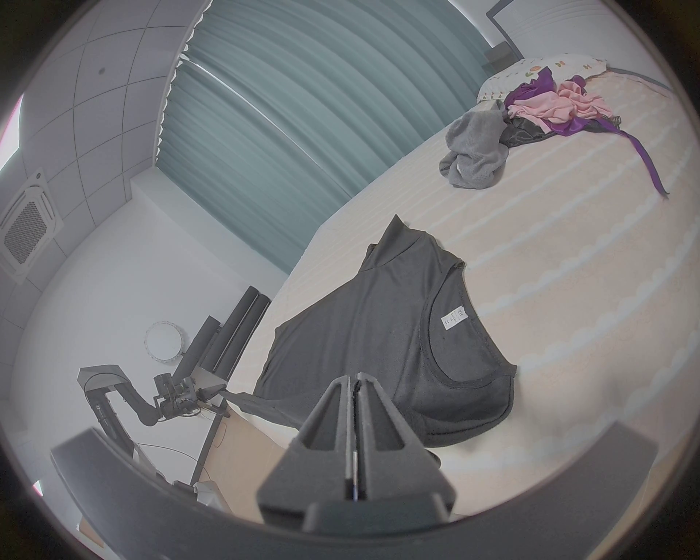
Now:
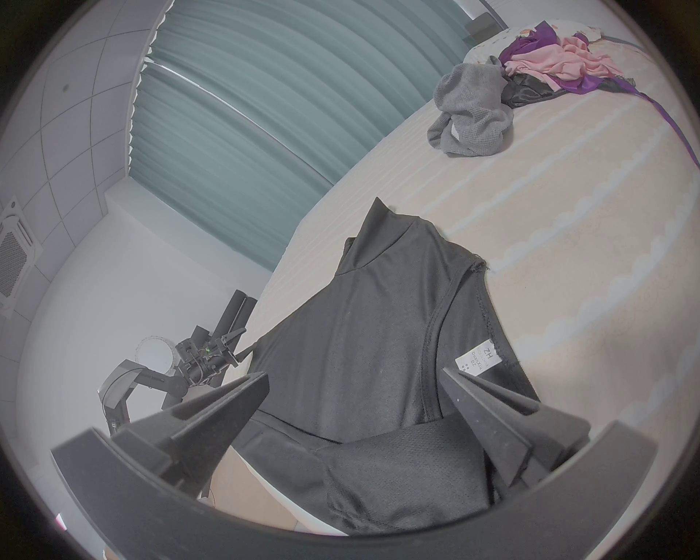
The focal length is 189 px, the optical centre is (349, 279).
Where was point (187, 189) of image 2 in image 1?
[213, 186]
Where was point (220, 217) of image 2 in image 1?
[241, 216]
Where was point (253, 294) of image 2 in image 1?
[267, 291]
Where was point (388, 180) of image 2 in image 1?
[405, 199]
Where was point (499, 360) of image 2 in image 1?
[466, 316]
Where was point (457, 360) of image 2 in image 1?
[442, 318]
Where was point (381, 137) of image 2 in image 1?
[400, 156]
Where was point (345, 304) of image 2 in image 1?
[367, 292]
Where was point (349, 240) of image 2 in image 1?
[371, 245]
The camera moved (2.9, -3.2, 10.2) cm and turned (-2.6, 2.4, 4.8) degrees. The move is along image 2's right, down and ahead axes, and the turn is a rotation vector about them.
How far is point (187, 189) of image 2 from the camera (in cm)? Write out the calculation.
In image 1: (213, 186)
Lens distortion: too large to triangulate
Estimated depth ≈ 159.7 cm
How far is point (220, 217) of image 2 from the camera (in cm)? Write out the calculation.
In image 1: (241, 216)
Lens distortion: too large to triangulate
Estimated depth ≈ 191.4 cm
